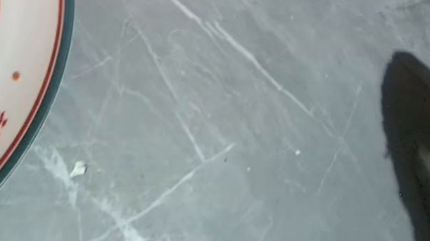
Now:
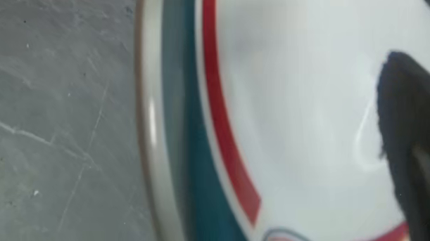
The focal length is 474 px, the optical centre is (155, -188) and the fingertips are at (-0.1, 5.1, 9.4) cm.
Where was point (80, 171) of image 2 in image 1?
[336, 152]
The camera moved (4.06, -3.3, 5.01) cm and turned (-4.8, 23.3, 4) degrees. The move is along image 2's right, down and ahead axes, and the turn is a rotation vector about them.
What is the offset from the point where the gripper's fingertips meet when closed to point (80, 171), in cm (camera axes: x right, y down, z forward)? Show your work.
Same point in image 1: (336, 152)
Lens distortion: small
With the camera's turn undone = (336, 152) rotated by (4.8, -23.3, -4) degrees = (150, 69)
Shift in y = 69 - 171 = -102 px
Pixels from centre = 69 - (-188) = 257 px
Depth = (focal length * move down - pixels from centre * move ahead) / shift = (474 * (-3.3) - 257 * 5.01) / (-102) = (-1564.2 - 1287.57) / (-102) = -2851.77 / (-102) = 28.0 cm
Right of the camera: about -4.4 cm
Down from the camera: about 19.9 cm
From the fingertips = (right, down, depth) - fingertips = (-4.4, 19.9, 28.0) - (-0.1, 5.1, 9.4) = (-4.3, 14.8, 18.6) cm
Between the fingers? no
